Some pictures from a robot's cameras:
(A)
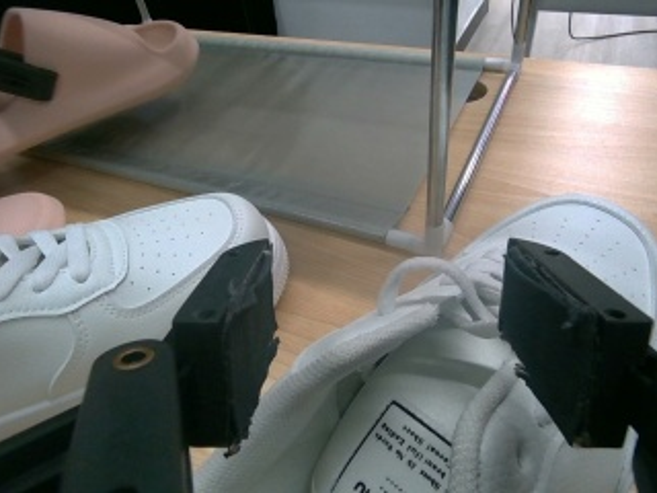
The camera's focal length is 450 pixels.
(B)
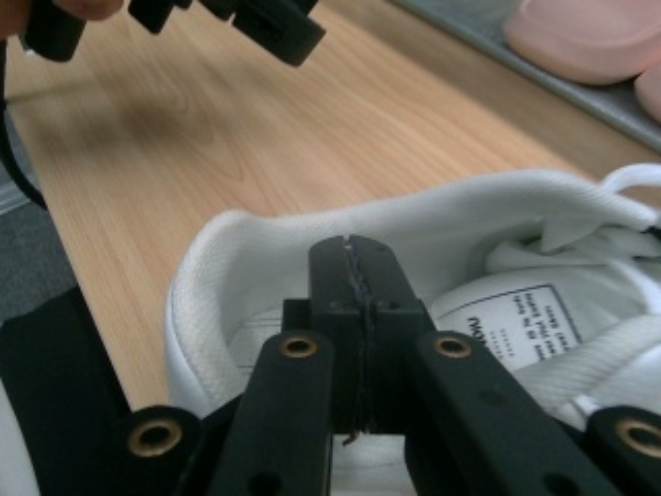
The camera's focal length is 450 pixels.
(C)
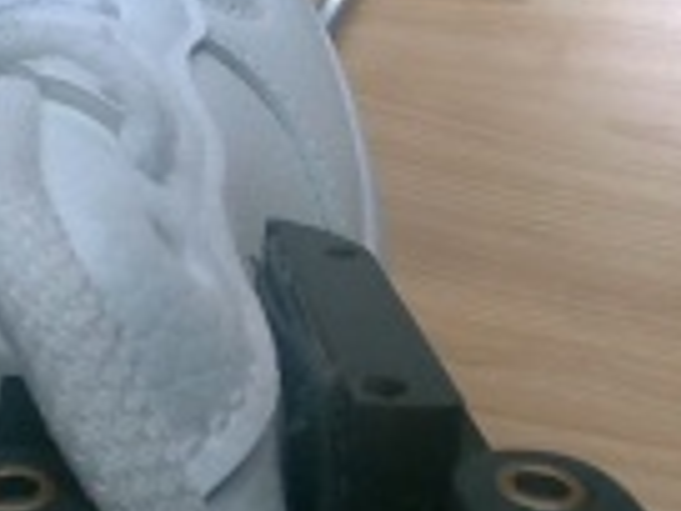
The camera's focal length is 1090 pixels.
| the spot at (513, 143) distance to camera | 328 mm |
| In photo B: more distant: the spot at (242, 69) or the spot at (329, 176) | the spot at (242, 69) |
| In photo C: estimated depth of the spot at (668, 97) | 339 mm |
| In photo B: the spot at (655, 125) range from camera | 263 mm |
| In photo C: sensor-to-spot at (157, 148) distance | 96 mm |
